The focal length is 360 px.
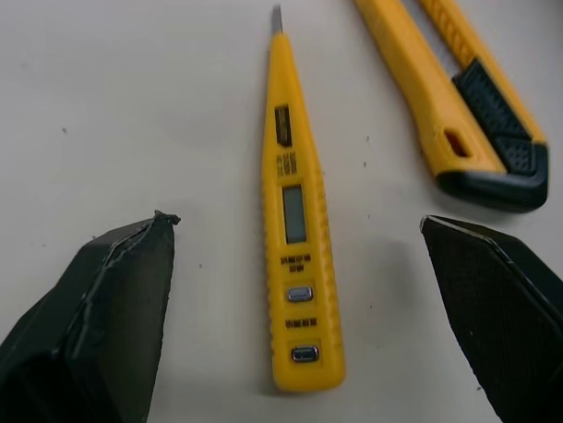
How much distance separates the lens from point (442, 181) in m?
0.11

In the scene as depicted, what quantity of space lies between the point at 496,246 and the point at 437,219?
26 millimetres

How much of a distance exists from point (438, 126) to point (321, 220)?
0.05 meters

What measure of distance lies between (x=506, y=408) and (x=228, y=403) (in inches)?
2.54

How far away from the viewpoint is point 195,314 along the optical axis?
0.332ft

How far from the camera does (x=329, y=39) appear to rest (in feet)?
0.42

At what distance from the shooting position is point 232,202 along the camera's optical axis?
0.361 ft

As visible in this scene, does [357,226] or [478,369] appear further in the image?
[357,226]

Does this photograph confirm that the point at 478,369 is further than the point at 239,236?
No

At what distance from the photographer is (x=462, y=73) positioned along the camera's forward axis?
12.1 cm

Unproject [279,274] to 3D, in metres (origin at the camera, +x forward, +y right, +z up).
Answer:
(0.099, -0.001, -0.017)

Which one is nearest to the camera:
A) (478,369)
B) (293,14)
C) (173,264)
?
(478,369)

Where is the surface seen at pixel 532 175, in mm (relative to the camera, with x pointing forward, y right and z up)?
(111, 77, 11)

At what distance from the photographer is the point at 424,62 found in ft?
0.40

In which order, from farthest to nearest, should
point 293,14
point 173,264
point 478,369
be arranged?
point 293,14 > point 173,264 > point 478,369

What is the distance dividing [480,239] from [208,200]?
0.240 feet

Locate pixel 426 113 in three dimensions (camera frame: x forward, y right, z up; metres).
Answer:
(0.117, 0.047, 0.032)

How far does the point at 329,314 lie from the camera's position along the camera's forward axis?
0.09 meters

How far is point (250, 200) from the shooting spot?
110 mm

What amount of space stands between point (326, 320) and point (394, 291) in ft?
0.08

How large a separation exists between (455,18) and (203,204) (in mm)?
106

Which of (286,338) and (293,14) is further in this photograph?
(293,14)

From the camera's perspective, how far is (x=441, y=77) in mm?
120
